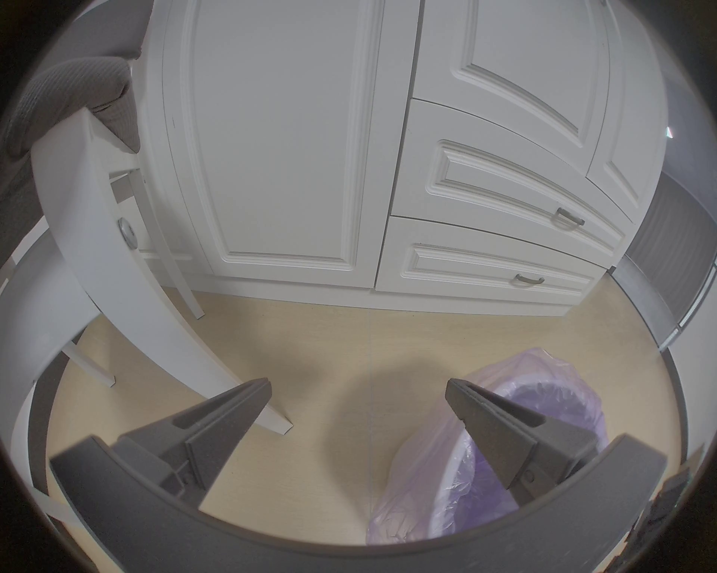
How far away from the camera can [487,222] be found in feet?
1.000

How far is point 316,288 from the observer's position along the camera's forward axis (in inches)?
17.79

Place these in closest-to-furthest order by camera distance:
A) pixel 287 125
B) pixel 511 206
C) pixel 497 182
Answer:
pixel 287 125
pixel 497 182
pixel 511 206

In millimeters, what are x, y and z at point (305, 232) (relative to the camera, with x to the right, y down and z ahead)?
(-96, -99, 339)

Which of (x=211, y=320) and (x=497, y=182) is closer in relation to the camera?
(x=497, y=182)

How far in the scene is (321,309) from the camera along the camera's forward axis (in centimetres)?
48.6

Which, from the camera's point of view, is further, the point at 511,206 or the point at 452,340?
the point at 452,340

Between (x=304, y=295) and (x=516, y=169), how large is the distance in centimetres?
50.7

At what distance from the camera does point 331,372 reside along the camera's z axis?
0.373 meters

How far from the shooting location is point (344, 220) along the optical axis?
32.2 cm

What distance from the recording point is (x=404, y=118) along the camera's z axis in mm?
208

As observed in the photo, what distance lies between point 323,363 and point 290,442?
166 mm

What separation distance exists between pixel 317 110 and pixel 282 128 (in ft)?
0.188

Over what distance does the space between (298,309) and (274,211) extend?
0.833 ft

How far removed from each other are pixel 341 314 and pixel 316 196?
0.288 metres

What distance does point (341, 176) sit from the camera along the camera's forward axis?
269 millimetres

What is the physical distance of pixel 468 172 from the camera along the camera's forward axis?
249 millimetres

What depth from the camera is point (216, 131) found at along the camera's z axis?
20.5 cm

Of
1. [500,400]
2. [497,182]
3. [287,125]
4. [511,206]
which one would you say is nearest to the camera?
[500,400]

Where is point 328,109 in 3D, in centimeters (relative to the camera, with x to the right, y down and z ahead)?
(-4.0, -23.8, 20.1)

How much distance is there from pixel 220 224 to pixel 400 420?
511mm

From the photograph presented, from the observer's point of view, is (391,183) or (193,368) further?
(391,183)

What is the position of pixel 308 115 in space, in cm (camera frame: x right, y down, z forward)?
(-6.8, -23.4, 20.6)
